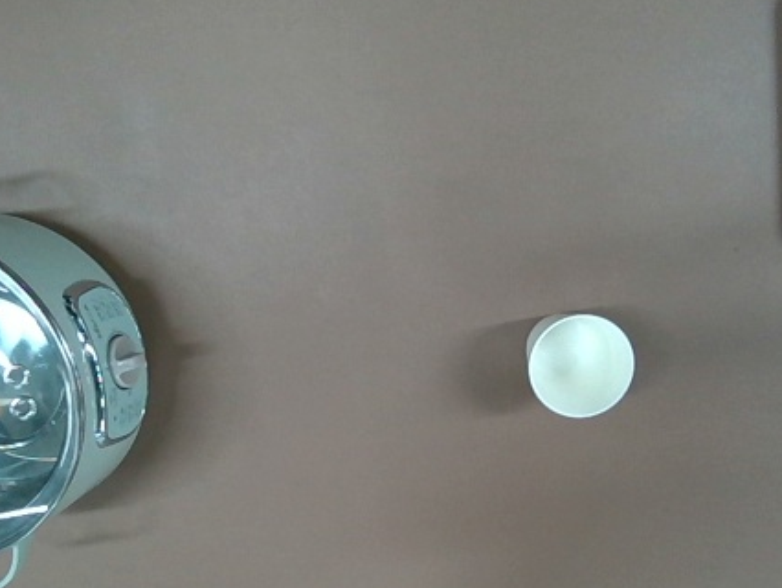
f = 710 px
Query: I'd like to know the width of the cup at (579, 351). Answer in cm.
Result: Around 7.7 centimetres.
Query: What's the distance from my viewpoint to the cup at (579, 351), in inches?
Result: Around 20.8 inches.
